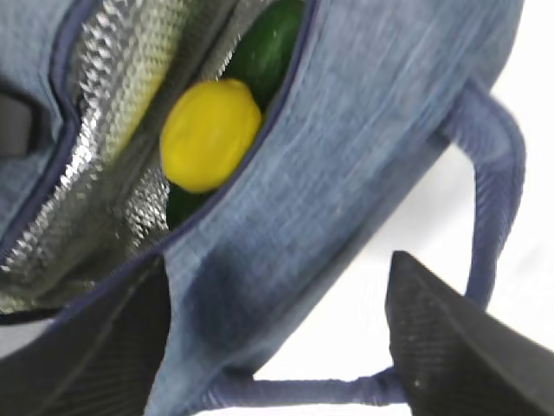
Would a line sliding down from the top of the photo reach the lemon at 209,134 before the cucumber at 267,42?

no

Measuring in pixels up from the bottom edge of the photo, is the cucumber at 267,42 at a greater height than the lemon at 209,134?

yes

